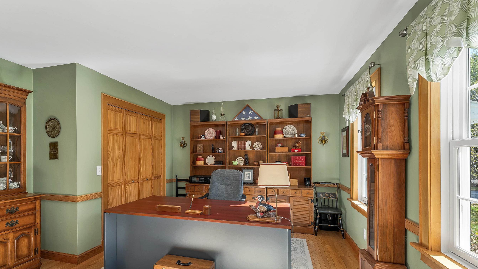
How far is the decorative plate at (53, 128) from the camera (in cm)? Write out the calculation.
Opposite edges: (52, 117), (52, 137)
Real span ≈ 25.6 cm
Span in the image = 137 - 117 = 20 px
Focal length ≈ 210 px
Depth = focal length · real span / span in the image = 210 · 25.6 / 20 = 268.8 cm
